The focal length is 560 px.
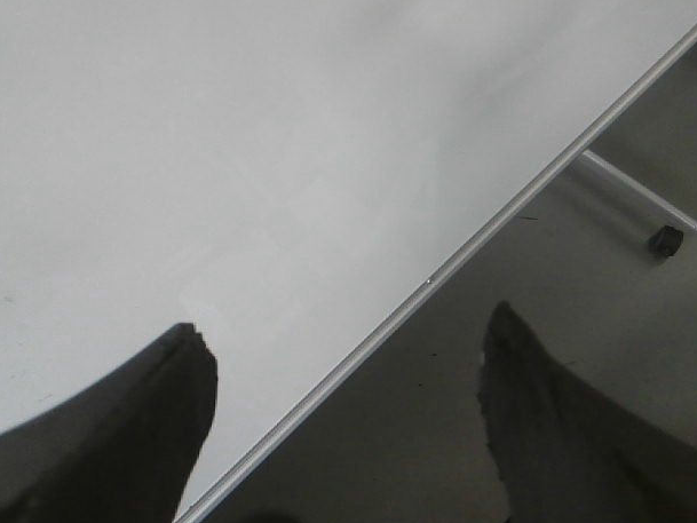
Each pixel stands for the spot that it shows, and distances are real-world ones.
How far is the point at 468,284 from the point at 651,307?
1.230 ft

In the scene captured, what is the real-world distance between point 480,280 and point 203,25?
100.4 cm

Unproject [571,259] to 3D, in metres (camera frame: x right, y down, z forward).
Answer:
(0.491, -0.006, 1.244)

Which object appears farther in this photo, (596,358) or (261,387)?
(596,358)

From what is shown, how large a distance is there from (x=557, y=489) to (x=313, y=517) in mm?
1094

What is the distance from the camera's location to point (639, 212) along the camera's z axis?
4.178 feet

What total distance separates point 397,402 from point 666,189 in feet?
2.571

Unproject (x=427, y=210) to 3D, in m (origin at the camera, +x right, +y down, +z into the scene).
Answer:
(0.066, -0.043, 0.469)

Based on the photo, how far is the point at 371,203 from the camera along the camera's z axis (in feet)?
1.425

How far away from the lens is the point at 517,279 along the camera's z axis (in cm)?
123.3

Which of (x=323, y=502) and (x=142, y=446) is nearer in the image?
(x=142, y=446)

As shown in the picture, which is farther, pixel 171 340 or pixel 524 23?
pixel 524 23

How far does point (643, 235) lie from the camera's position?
49.31 inches

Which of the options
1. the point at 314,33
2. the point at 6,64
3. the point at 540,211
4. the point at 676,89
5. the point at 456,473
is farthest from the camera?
the point at 676,89

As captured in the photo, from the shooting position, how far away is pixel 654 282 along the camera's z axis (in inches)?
47.60

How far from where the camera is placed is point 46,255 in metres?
0.322

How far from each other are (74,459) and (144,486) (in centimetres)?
2.2

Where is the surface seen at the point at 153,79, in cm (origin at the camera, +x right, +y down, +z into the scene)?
(-11.1, -10.4, 31.9)

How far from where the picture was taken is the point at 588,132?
54.5cm

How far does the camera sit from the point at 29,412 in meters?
0.350

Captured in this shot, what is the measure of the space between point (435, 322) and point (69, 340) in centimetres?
93.7

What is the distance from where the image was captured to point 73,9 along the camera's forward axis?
286 mm

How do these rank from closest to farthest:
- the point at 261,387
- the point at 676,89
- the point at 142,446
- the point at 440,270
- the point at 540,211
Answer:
the point at 142,446, the point at 261,387, the point at 440,270, the point at 540,211, the point at 676,89
